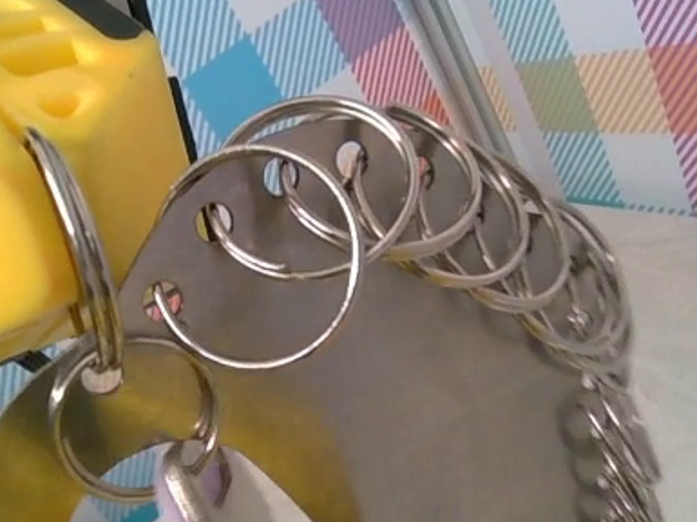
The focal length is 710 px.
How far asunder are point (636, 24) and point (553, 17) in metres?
0.09

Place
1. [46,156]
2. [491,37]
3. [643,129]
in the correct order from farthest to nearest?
[491,37], [643,129], [46,156]

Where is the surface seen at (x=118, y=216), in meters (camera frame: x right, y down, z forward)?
(-0.024, -0.005, 0.075)

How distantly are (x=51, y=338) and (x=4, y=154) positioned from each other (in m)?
0.02

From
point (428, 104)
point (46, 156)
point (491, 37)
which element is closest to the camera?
point (46, 156)

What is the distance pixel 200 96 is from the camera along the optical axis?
0.74m

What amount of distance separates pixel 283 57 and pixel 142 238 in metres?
0.74

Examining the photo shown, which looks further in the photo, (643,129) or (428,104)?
(428,104)

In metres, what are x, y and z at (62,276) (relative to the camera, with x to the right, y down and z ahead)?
(-0.028, 0.002, 0.069)

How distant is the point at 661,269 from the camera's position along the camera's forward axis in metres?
0.67

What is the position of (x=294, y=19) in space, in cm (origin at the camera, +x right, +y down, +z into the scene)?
(-5.9, -25.6, 78.2)

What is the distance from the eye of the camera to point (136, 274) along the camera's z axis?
77 millimetres

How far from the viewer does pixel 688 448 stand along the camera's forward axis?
1.608 feet

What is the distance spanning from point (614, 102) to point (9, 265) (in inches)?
29.28

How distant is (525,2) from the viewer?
747 mm

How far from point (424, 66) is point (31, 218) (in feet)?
2.77

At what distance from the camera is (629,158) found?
0.76 meters

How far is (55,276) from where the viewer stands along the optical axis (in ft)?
0.23

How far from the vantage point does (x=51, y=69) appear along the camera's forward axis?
0.09 meters

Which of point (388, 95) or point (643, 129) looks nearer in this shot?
point (643, 129)

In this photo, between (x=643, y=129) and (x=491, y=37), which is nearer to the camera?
(x=643, y=129)

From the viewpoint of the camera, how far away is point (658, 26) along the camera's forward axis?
0.64 metres

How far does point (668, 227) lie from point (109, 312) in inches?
28.58
